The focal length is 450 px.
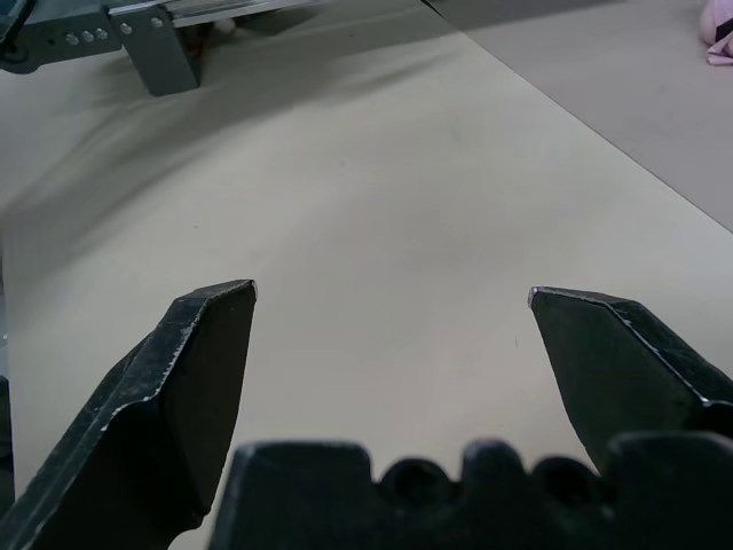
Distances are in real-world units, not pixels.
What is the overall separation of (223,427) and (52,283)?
9.64 inches

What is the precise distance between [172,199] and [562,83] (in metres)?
0.283

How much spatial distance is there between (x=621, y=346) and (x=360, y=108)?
29.9 centimetres

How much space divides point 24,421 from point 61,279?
0.285 feet

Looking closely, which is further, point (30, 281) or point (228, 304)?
point (30, 281)

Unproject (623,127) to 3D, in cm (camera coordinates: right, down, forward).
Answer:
(16.7, -9.2, 28.8)

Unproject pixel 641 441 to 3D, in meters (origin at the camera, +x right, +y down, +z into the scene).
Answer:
(0.033, 0.020, 0.052)

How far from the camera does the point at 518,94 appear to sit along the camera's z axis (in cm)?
32.4

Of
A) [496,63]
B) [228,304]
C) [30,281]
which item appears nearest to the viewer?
[228,304]

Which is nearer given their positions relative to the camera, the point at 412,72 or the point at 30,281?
the point at 30,281

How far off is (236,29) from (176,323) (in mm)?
459

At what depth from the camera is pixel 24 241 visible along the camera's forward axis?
0.288 m

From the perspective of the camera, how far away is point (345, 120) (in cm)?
32.8

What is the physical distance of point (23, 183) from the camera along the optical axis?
1.069 ft

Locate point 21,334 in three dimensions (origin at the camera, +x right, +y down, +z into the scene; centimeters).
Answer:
(-18.4, 3.3, 24.2)

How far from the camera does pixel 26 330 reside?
243mm

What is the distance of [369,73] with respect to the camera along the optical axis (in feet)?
1.198

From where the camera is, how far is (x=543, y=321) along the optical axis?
99 millimetres

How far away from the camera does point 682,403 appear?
0.199 ft

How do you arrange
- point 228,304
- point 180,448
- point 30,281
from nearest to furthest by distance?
point 180,448 < point 228,304 < point 30,281

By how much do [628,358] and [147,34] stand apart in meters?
0.402

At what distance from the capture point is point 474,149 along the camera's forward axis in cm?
29.4

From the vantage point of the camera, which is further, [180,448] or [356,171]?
[356,171]
